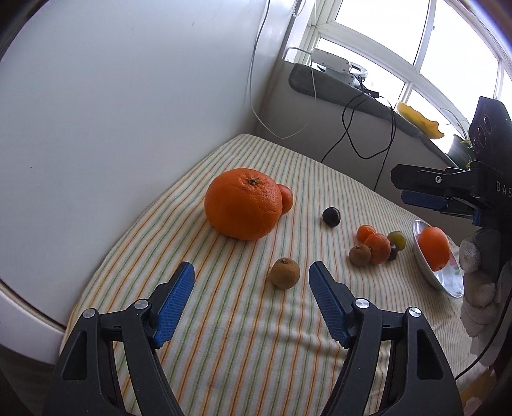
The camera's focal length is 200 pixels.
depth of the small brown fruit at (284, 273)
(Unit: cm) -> 15.0 cm
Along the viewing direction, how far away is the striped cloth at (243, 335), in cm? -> 12.0 cm
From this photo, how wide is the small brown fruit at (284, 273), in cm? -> 2.5 cm
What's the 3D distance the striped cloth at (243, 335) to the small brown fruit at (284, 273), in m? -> 0.059 m
